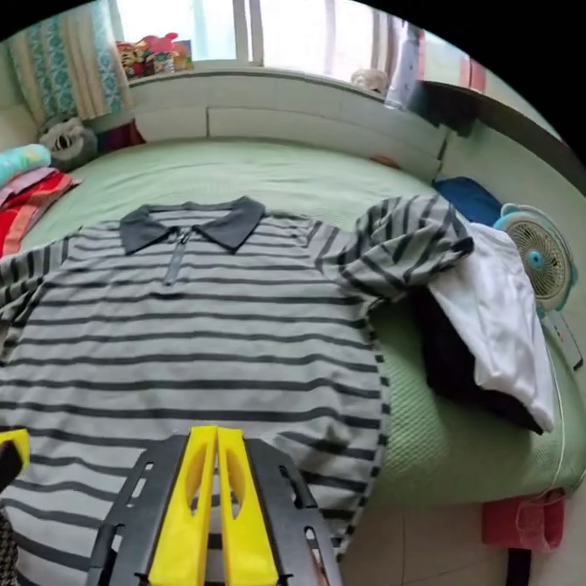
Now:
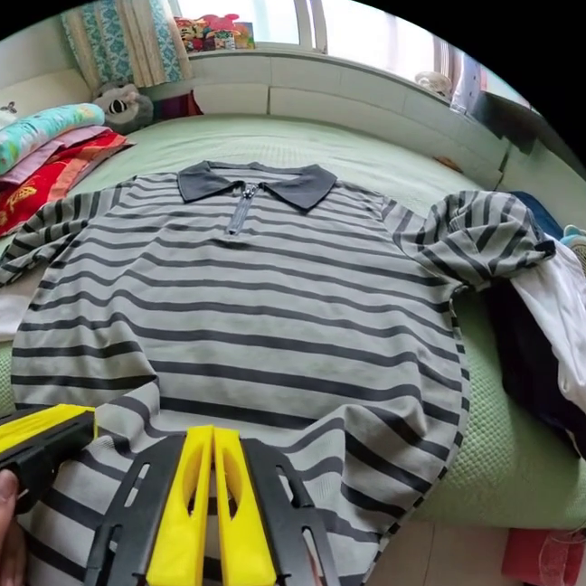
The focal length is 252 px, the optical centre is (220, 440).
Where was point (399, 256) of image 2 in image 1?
[319, 281]
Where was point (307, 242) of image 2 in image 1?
[234, 283]
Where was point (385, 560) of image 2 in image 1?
[355, 555]
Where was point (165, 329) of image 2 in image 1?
[117, 382]
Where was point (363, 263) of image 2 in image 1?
[286, 295]
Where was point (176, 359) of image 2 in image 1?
[129, 407]
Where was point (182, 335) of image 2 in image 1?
[132, 386]
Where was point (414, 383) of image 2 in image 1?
[328, 405]
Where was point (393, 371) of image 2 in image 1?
[310, 394]
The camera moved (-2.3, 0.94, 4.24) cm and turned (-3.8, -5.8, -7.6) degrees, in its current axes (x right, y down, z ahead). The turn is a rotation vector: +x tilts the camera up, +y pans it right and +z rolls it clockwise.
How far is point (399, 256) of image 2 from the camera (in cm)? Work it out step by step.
Same point in image 1: (319, 281)
Lens distortion: too large to triangulate
Depth by eye: about 19.1 cm
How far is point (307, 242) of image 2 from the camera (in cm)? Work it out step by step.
Same point in image 1: (234, 283)
Lens distortion: too large to triangulate
Depth by eye: about 21.2 cm
